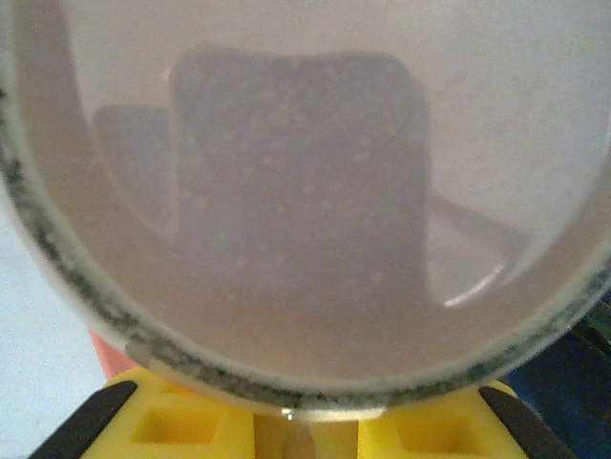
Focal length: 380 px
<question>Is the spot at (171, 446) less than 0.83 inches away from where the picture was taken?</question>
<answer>no</answer>
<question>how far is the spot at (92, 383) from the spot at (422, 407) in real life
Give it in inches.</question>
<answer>6.4</answer>
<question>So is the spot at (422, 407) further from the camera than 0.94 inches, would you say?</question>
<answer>yes</answer>
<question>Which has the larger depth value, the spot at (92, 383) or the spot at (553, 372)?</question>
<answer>spot at (92, 383)</answer>
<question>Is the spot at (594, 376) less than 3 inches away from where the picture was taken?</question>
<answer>no</answer>
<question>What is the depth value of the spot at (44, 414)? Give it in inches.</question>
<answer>6.6</answer>
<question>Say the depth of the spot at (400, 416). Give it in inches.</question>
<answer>2.2</answer>
